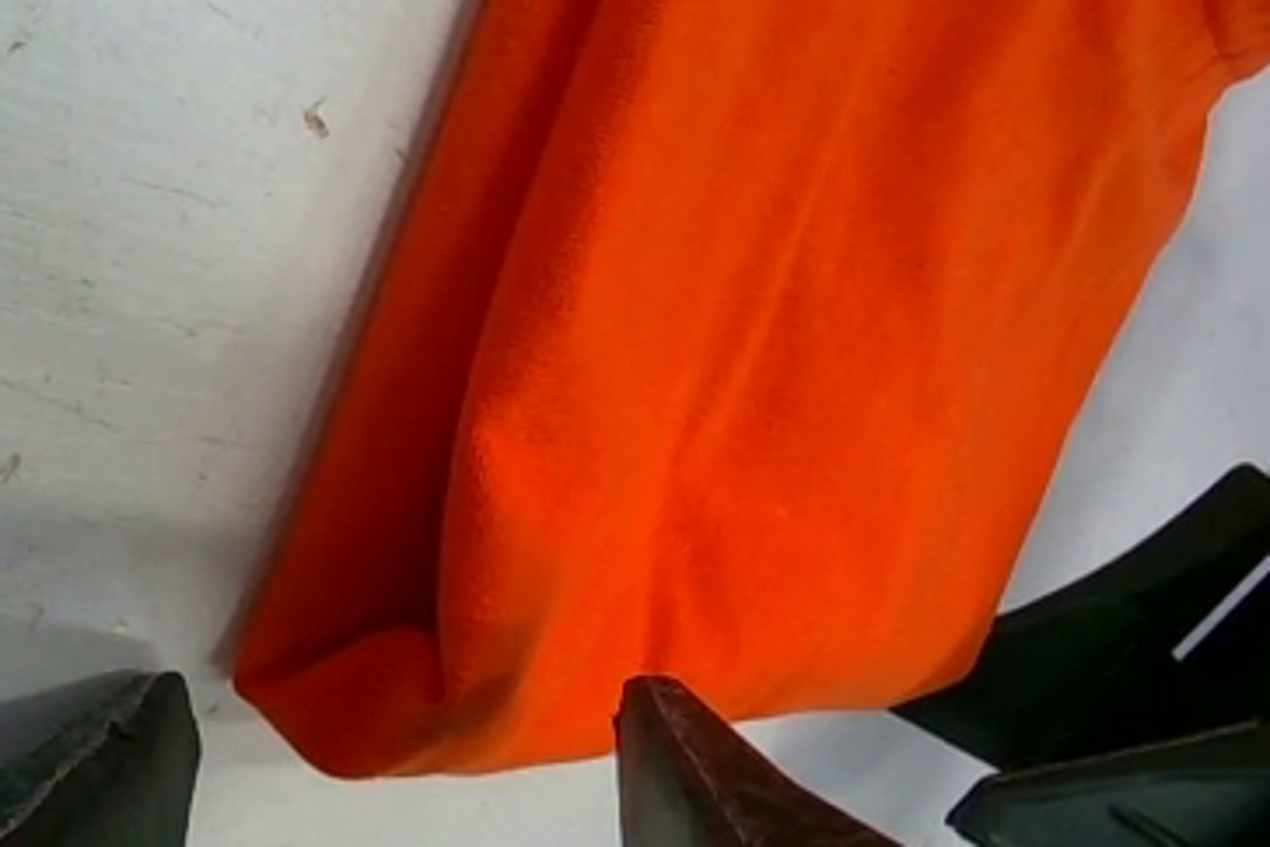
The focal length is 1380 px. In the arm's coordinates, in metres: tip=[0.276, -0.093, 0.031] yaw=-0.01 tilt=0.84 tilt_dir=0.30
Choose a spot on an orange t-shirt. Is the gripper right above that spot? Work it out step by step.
Orange t-shirt: at (876, 5)
Where the gripper would land: (338, 669)
Offset right in the picture ≈ 0.095 m
Offset up in the picture ≈ 0.053 m
Picture right, in the arm's axes = (cos(yaw), sin(yaw)) = (cos(-0.01), sin(-0.01)) = (1.000, -0.010)
Picture up, in the arm's axes = (-sin(yaw), cos(yaw)) = (0.010, 1.000)
Move = offset right × picture right + offset up × picture up = 0.095 × (1.000, -0.010) + 0.053 × (0.010, 1.000) = (0.096, 0.052) m
New position = tip + move = (0.276, -0.093) + (0.096, 0.052) = (0.372, -0.041) m
Length of the move = √(0.096² + 0.052²) = 0.109 m
Lined up (within 0.02 m)? 0.109 ≥ 0.02, so no
